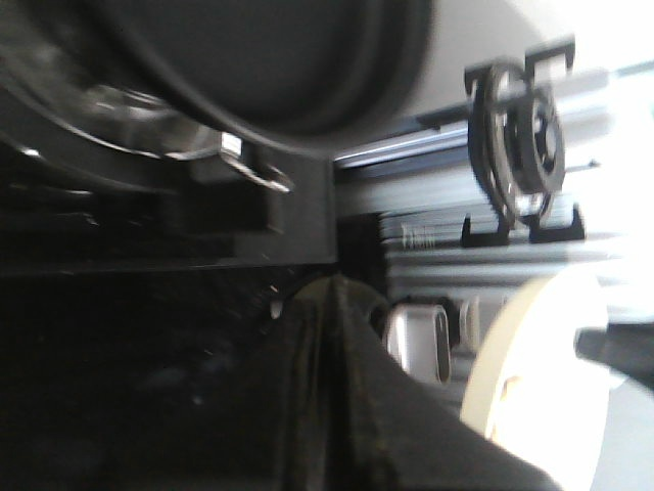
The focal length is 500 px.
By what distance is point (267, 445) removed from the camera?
2.44 inches

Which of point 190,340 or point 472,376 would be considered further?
point 472,376

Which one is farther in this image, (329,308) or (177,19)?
(177,19)

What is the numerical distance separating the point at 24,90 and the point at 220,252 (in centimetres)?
9.8

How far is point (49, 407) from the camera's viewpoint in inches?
6.54

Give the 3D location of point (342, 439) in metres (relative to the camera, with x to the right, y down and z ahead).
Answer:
(0.002, 0.036, 0.083)

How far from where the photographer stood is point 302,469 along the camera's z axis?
66 mm

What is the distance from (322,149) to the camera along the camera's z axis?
15.2 cm

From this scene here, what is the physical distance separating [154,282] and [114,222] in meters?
0.029

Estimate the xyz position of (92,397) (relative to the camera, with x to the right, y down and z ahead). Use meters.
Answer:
(-0.082, 0.061, 0.177)

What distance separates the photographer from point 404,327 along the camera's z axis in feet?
0.958

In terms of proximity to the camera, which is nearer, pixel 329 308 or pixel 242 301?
pixel 329 308

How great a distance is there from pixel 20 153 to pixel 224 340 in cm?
10.9

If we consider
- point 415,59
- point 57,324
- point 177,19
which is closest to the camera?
point 177,19

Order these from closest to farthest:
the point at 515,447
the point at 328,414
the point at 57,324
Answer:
the point at 328,414 → the point at 57,324 → the point at 515,447

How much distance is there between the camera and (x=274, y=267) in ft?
0.821

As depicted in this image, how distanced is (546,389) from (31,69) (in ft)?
1.098

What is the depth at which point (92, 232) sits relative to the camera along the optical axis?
0.598 feet

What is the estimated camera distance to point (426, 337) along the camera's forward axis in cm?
28.5

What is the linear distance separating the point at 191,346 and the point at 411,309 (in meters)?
0.135

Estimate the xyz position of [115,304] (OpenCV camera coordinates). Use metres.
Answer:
(-0.078, 0.030, 0.186)

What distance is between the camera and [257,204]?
170 mm

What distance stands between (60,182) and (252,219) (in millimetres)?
67
